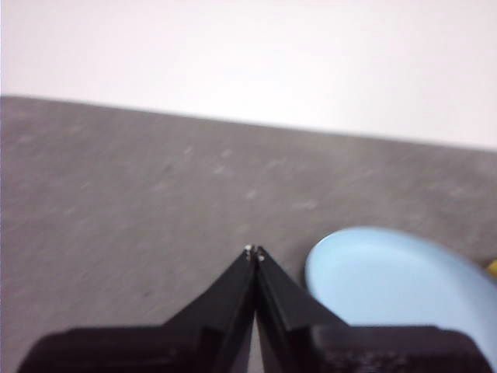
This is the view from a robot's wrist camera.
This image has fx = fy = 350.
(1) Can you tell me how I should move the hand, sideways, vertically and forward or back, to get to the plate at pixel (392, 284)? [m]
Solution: 0.140 m right, 0.145 m down and 0.187 m forward.
